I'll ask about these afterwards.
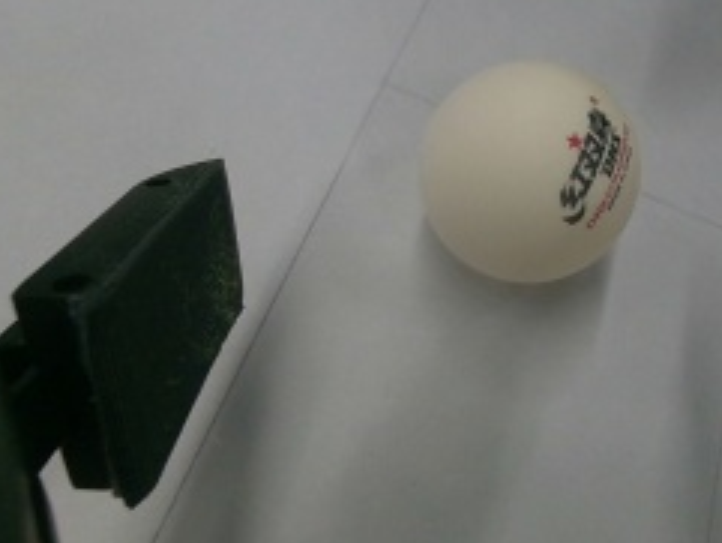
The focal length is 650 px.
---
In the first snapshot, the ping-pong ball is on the right.
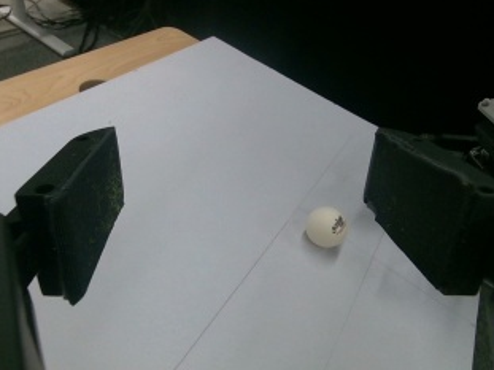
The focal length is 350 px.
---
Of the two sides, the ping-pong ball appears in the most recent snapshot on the right.
